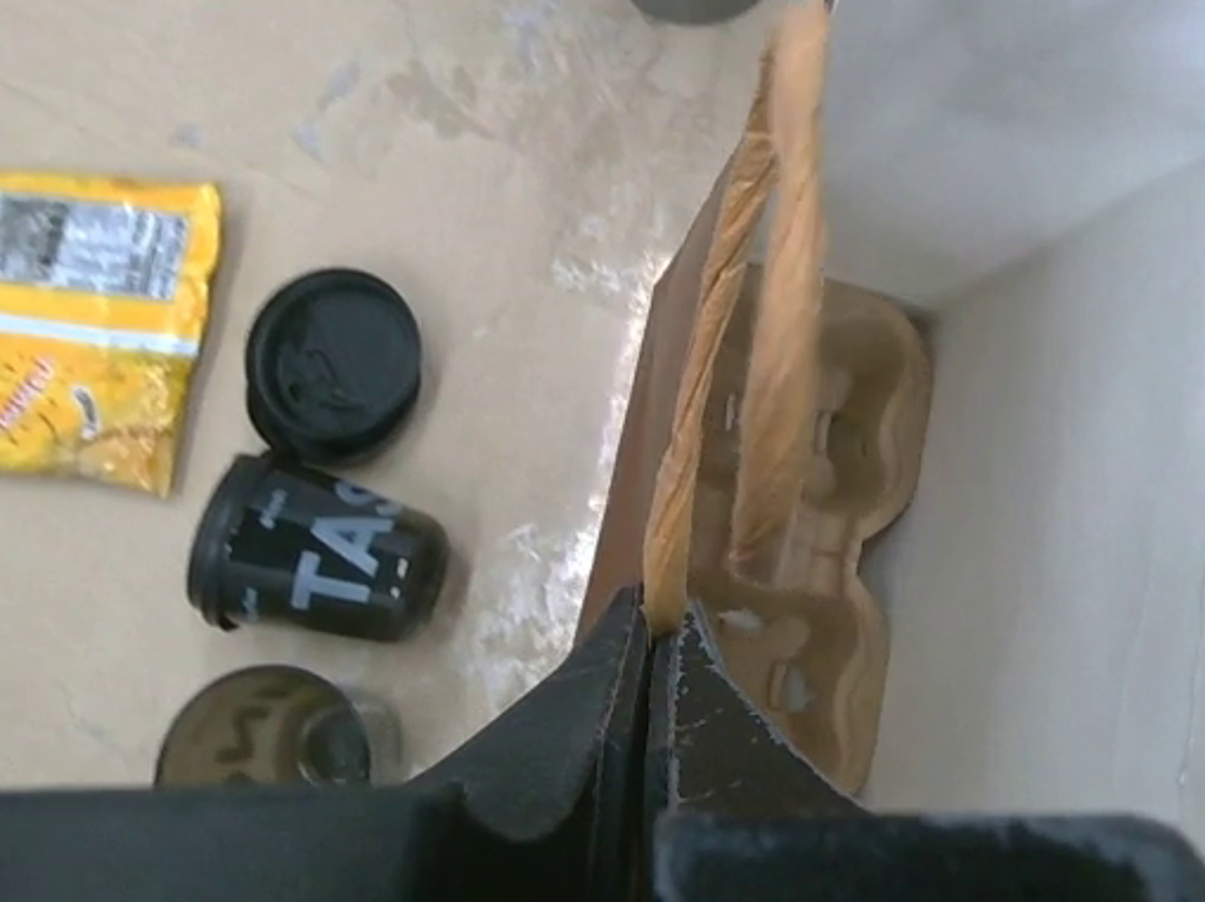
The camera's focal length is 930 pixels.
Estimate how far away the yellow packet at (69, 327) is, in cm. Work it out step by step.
Real size ~ 16.2 cm
Edges: (60, 473), (79, 177)
Size in pixels = sqrt((79 - 60)**2 + (473 - 177)**2) = 297 px
Depth = focal length * real size / size in pixels = 930 * 16.2 / 297 = 50.7 cm
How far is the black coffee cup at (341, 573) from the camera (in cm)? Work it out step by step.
Real size ~ 10.8 cm
Edges: (200, 526), (433, 604)
Size in pixels = sqrt((433 - 200)**2 + (604 - 526)**2) = 246 px
Depth = focal length * real size / size in pixels = 930 * 10.8 / 246 = 40.8 cm
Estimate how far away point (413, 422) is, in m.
0.504
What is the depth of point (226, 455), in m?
0.499
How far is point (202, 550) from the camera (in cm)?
40.4
